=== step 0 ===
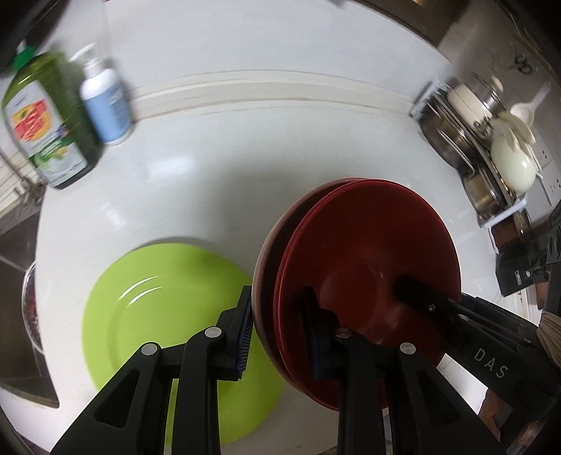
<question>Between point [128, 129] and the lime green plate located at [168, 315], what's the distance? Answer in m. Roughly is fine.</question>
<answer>0.29 m</answer>
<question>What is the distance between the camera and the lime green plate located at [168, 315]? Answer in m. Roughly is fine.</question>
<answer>0.19 m</answer>
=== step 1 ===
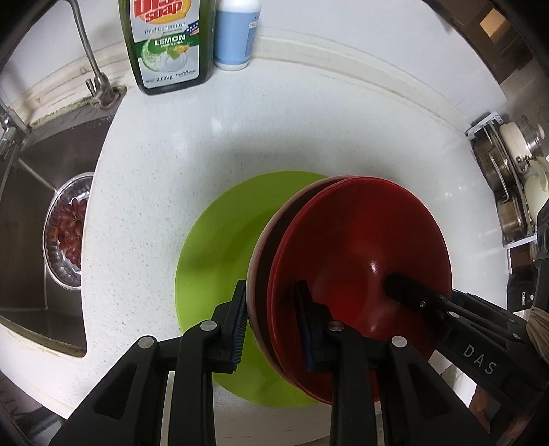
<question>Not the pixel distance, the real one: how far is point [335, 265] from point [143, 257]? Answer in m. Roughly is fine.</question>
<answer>0.17 m</answer>
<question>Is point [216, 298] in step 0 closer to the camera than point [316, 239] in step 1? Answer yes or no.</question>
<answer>no</answer>
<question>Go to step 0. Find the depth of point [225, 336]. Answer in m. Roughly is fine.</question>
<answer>0.08 m</answer>
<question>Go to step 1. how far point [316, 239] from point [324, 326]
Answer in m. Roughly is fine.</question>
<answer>0.06 m</answer>
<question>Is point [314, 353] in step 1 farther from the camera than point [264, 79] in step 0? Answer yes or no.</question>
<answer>no</answer>
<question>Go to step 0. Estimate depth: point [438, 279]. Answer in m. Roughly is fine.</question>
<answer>0.11 m</answer>
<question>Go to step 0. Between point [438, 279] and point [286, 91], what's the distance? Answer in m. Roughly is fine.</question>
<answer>0.40 m</answer>
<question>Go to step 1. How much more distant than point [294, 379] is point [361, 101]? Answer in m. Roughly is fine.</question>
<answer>0.21 m</answer>
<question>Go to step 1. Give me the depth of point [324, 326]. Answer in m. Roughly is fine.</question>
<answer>0.08 m</answer>
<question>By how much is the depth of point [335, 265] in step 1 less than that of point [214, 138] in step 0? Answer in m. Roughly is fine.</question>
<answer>0.15 m</answer>
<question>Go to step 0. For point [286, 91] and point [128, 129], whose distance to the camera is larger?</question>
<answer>point [286, 91]</answer>
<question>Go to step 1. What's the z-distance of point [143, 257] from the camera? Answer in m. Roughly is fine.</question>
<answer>0.17 m</answer>
